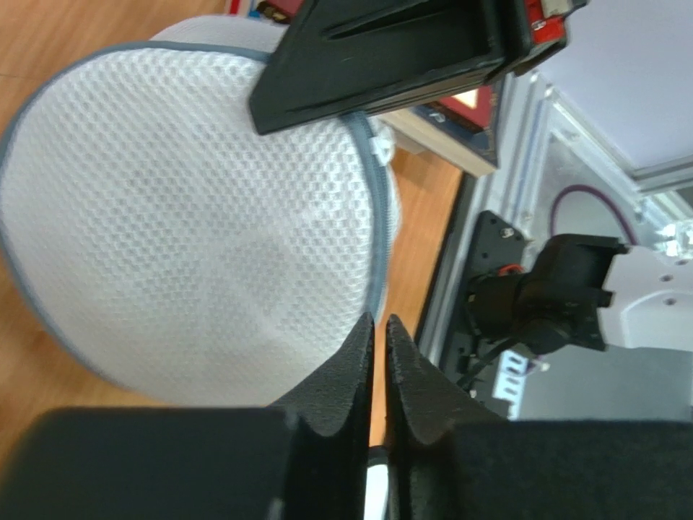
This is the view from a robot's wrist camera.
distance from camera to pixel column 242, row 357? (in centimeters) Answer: Approximately 19.3 cm.
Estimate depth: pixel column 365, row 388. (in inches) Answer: Roughly 3.4 in.
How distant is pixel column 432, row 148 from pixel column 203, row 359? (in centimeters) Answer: roughly 26.7 cm
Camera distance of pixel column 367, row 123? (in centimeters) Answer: Maybe 15.8 cm.
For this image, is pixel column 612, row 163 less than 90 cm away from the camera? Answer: Yep
